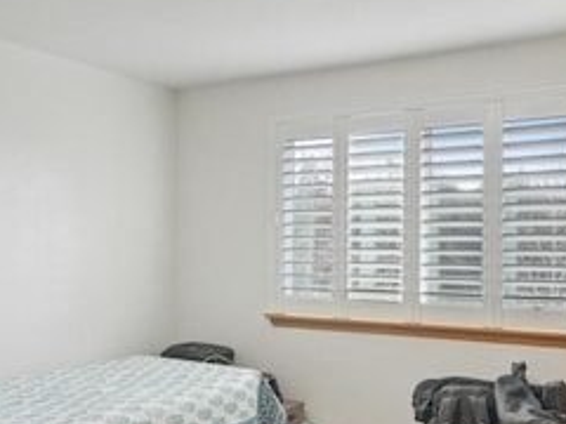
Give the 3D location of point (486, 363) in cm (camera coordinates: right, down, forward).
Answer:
(113, 84, 372)

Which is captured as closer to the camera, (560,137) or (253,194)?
(560,137)

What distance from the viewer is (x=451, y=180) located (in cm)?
389

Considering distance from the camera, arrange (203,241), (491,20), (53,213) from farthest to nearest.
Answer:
(203,241) > (53,213) > (491,20)

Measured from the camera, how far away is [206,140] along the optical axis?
4826 millimetres

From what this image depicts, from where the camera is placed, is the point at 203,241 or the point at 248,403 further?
the point at 203,241

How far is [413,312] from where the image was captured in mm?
3988

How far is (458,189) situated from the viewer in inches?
152

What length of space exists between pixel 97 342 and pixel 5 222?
3.24ft

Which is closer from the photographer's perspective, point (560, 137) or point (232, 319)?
point (560, 137)

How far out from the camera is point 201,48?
3.90 meters

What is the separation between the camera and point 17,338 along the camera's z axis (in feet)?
12.5

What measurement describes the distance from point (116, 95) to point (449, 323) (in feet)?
8.31

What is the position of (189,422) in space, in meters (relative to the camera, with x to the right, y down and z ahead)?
(-0.46, 1.04, 3.32)

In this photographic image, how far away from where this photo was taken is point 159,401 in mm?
3314

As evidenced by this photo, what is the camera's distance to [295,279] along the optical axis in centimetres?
442

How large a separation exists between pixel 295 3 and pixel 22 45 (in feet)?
5.49

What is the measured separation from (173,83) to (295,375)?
7.05 feet

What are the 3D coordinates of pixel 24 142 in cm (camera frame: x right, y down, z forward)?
(-145, -38, 390)

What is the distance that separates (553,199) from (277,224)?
173 centimetres

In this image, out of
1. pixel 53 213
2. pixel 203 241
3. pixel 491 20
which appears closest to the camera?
pixel 491 20

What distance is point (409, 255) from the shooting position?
13.1ft

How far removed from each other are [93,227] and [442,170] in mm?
2160
